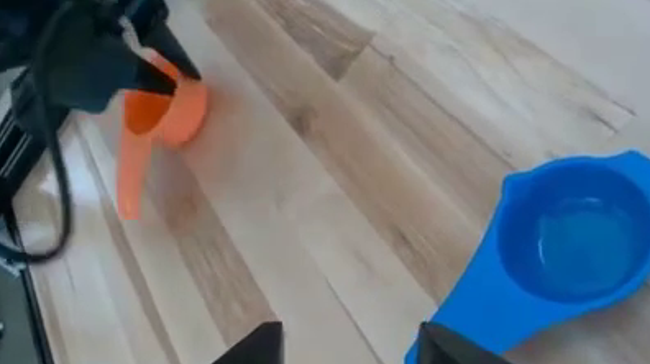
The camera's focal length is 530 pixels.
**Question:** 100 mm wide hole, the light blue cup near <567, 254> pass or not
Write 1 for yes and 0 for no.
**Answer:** 1

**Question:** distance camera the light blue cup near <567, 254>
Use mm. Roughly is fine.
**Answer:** About 247 mm from the camera.

